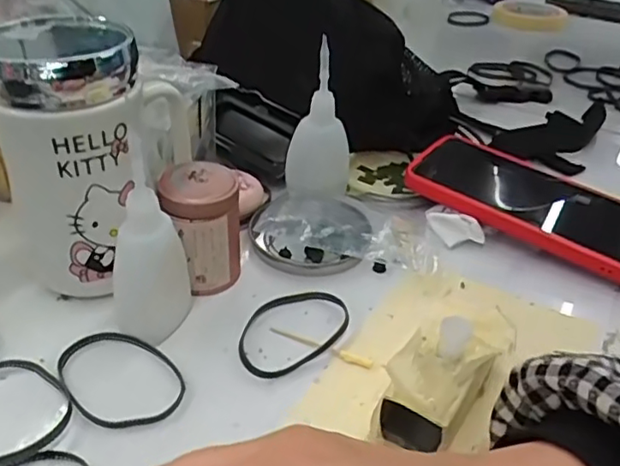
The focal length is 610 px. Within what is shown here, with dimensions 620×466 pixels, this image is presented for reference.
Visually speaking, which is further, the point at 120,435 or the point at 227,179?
the point at 227,179

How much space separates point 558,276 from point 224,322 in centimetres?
21.3

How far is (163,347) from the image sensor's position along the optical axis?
0.32m

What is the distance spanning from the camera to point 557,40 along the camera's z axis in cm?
81.2

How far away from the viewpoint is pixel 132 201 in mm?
295

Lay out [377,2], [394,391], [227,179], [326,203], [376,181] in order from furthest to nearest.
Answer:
[377,2], [376,181], [326,203], [227,179], [394,391]

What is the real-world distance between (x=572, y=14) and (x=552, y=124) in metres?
0.52

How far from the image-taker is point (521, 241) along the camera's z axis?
0.41 meters

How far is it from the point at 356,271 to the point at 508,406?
0.501 ft

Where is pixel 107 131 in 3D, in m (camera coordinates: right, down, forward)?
(-0.099, -0.050, 0.300)

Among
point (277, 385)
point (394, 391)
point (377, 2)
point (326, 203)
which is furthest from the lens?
point (377, 2)

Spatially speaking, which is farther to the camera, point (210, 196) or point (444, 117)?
point (444, 117)

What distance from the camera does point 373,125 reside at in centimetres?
48.5

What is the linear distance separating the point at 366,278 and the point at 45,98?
20.2 centimetres

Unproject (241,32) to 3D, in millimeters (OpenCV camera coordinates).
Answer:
(-56, -166, 508)

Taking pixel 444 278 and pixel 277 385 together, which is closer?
pixel 277 385

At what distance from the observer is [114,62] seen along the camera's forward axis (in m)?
0.30

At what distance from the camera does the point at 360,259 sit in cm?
37.3

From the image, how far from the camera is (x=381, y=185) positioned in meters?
0.47

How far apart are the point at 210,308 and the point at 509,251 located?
0.20 meters

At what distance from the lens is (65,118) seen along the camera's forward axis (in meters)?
0.28

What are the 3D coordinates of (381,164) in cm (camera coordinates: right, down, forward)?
(5.8, -5.6, 50.1)

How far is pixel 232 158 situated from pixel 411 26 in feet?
1.82
